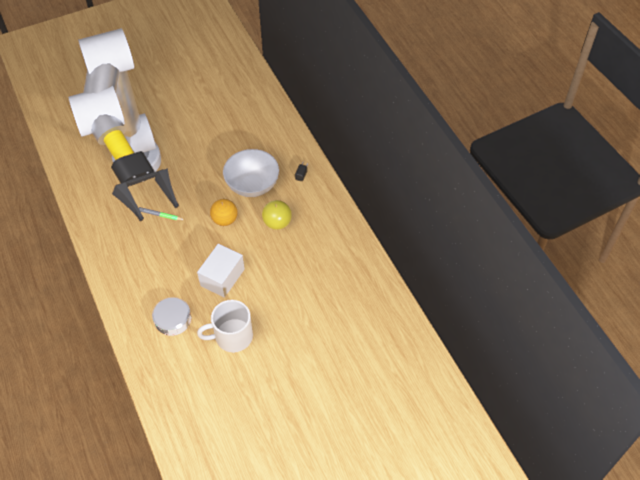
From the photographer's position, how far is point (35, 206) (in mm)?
3225

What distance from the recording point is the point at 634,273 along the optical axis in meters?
3.049

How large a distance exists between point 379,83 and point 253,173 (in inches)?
15.45

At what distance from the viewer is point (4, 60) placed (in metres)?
2.406

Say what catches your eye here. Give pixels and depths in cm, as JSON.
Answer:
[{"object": "mug", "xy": [230, 322], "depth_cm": 192.7}, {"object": "bowl", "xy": [251, 172], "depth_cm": 216.9}]

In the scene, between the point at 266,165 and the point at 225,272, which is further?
the point at 266,165

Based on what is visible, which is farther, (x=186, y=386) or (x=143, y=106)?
(x=143, y=106)

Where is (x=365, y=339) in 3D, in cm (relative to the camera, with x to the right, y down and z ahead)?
(10.3, 22.5, 190.7)

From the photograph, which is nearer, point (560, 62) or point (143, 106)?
point (143, 106)

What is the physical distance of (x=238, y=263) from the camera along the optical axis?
6.426 ft

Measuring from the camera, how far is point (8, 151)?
3.377 m

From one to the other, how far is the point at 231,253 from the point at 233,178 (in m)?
0.264

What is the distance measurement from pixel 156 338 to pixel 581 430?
3.107ft

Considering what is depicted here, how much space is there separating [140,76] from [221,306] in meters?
0.837

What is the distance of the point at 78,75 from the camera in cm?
237.2

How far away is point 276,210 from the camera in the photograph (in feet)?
6.651

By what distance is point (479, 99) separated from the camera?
3528mm

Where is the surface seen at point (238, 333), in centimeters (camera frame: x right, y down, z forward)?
(-17.6, 20.2, 182.4)
